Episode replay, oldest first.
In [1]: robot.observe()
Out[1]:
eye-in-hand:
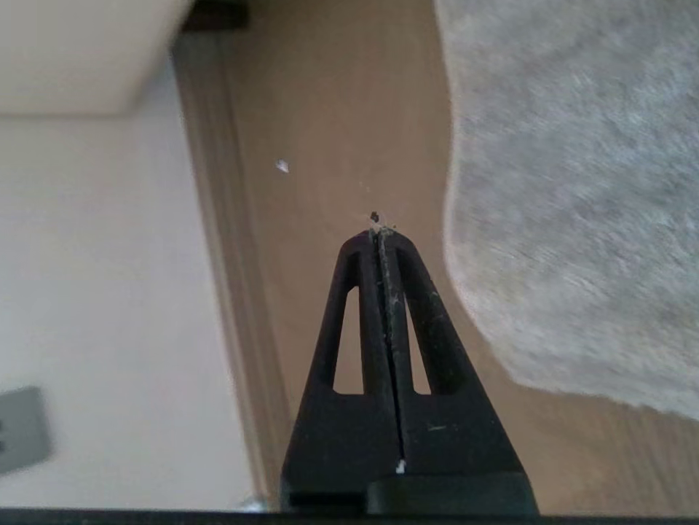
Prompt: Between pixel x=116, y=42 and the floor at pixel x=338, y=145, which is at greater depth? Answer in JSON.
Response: {"answer": "floor at pixel x=338, y=145"}

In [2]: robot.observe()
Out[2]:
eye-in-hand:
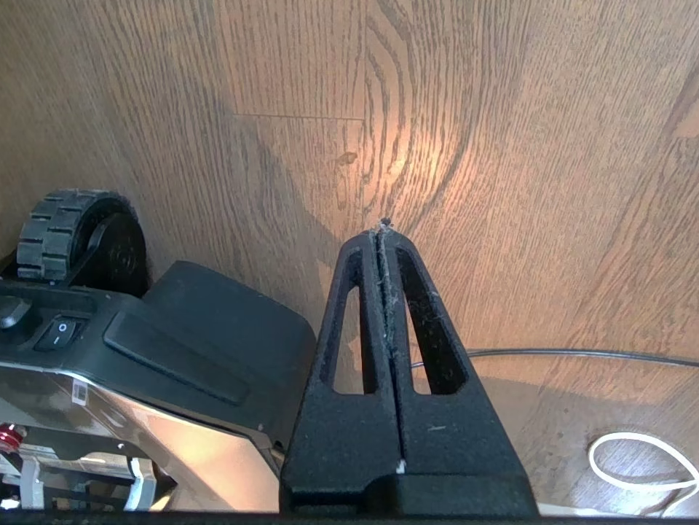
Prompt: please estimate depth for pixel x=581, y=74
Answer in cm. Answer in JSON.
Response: {"answer_cm": 36.3}

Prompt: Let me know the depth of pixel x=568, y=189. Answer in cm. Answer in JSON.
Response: {"answer_cm": 42.6}

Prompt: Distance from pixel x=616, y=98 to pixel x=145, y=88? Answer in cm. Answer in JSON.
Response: {"answer_cm": 39.9}

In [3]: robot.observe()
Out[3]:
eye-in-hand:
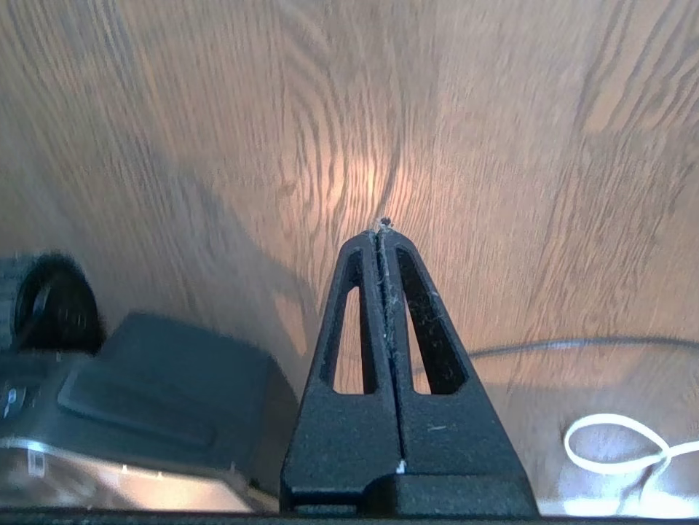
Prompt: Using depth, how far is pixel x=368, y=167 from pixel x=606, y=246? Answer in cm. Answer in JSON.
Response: {"answer_cm": 26.2}

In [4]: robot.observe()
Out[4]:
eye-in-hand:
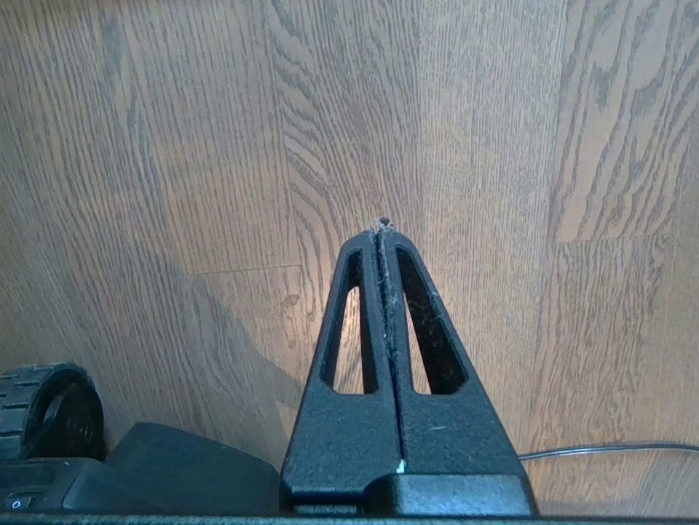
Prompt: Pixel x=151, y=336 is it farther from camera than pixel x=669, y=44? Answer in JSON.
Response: {"answer": true}

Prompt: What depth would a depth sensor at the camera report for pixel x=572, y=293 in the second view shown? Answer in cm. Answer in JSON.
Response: {"answer_cm": 49.9}

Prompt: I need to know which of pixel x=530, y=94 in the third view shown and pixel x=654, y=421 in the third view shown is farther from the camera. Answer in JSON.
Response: {"answer": "pixel x=654, y=421 in the third view shown"}

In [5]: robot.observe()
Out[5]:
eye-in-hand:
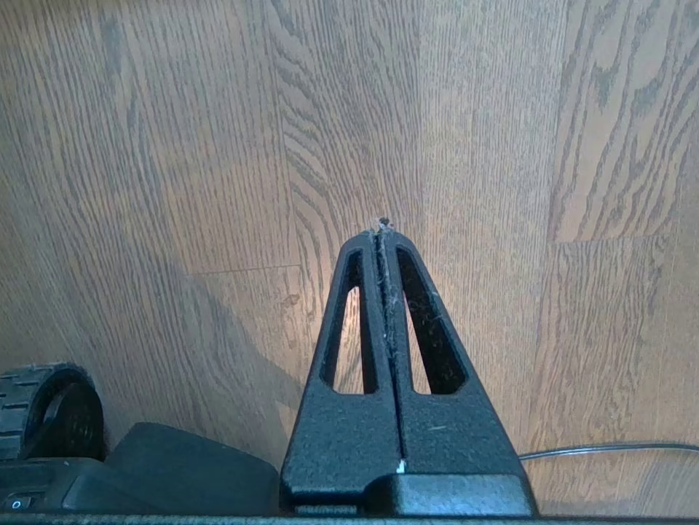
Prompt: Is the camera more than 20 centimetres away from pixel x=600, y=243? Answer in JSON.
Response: {"answer": true}

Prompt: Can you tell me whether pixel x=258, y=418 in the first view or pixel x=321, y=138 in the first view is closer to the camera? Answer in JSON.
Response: {"answer": "pixel x=321, y=138 in the first view"}

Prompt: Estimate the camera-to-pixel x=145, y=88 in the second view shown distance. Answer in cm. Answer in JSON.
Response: {"answer_cm": 42.2}

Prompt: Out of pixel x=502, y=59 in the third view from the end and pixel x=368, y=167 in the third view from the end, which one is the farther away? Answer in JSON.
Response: {"answer": "pixel x=368, y=167 in the third view from the end"}

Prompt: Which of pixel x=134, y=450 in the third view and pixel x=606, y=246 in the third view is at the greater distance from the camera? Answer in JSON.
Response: {"answer": "pixel x=606, y=246 in the third view"}

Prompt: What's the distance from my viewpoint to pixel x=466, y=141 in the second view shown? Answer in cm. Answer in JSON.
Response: {"answer_cm": 41.1}

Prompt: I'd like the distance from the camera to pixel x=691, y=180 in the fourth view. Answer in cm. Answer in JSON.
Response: {"answer_cm": 44.6}

